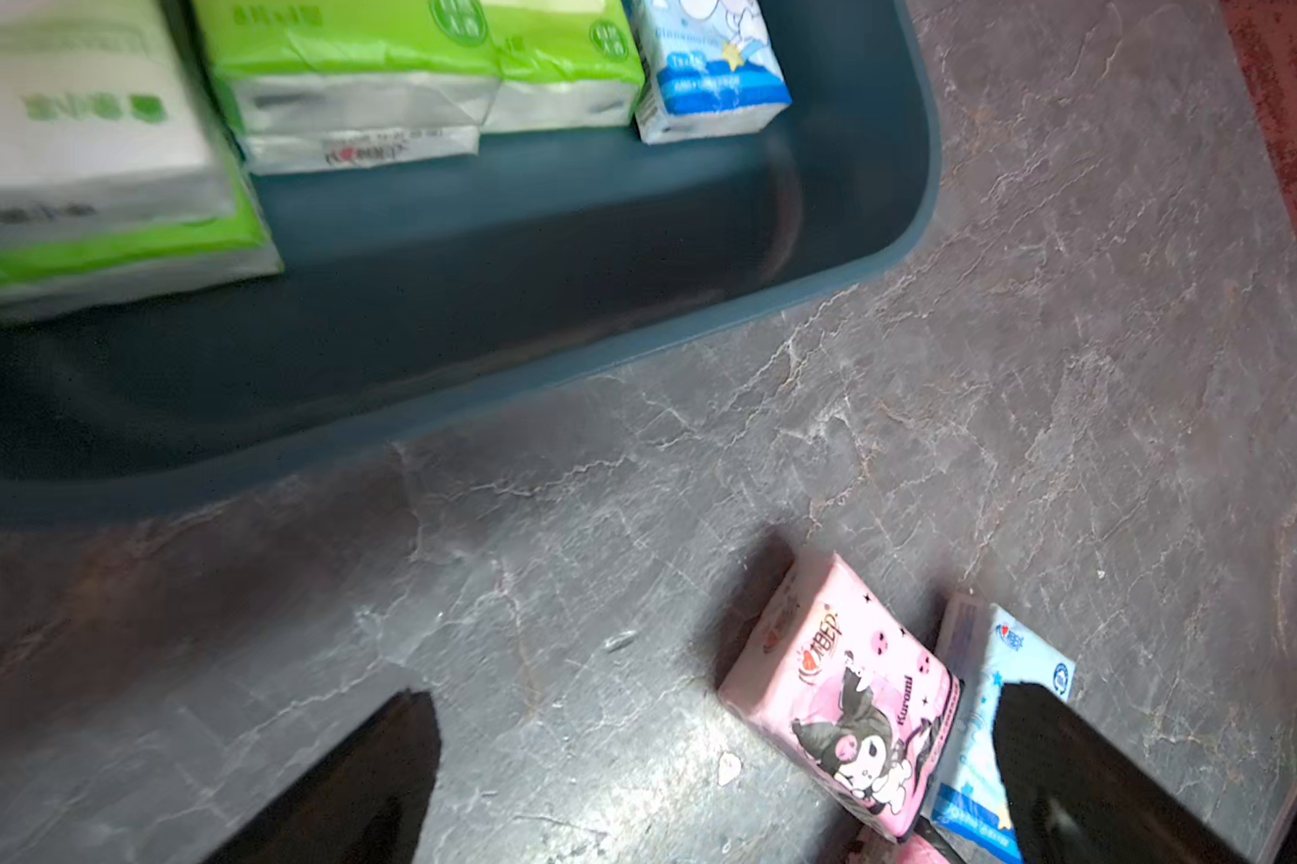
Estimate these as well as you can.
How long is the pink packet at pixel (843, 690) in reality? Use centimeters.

It comes to about 7.3 centimeters.

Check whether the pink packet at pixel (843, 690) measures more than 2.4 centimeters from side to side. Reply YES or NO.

YES.

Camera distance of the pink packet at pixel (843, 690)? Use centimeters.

That's 18.2 centimeters.

